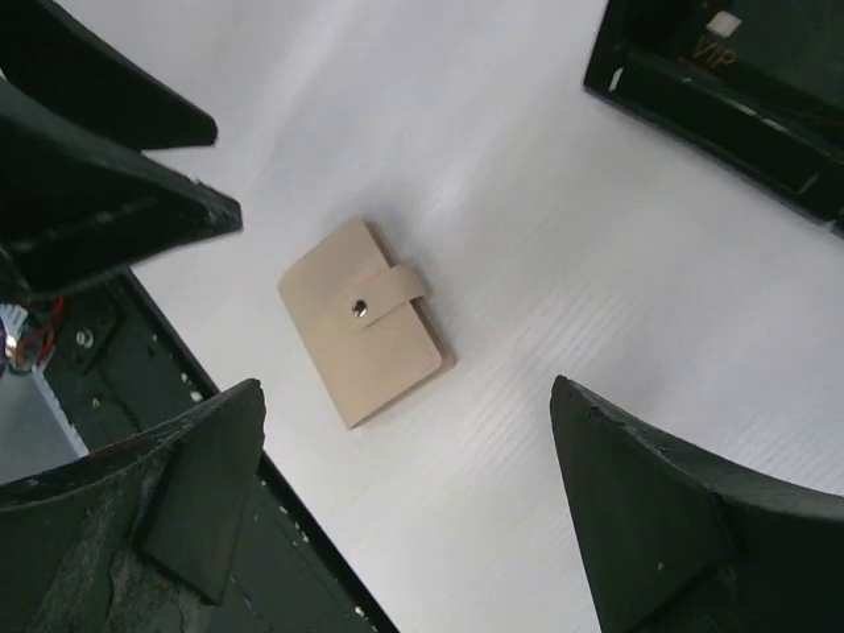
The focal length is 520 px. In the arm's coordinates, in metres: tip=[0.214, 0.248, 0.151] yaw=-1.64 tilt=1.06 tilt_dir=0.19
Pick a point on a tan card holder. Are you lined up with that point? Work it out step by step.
Tan card holder: pixel (356, 302)
Going straight down, the gripper lands at: (519, 389)
Offset right in the image ≈ -0.091 m
Offset up in the image ≈ 0.049 m
Image right, in the arm's axes = (cos(yaw), sin(yaw)) = (cos(-1.64), sin(-1.64)) = (-0.069, -0.998)
Image up, in the arm's axes = (-sin(yaw), cos(yaw)) = (0.998, -0.069)
Move = offset right × image right + offset up × image up = -0.091 × (-0.069, -0.998) + 0.049 × (0.998, -0.069) = (0.055, 0.087) m
New position = tip + move = (0.214, 0.248) + (0.055, 0.087) = (0.269, 0.335) m
Distance to move = √(0.055² + 0.087²) = 0.103 m
Lined up (within 0.02 m)? 0.103 ≥ 0.02, so no
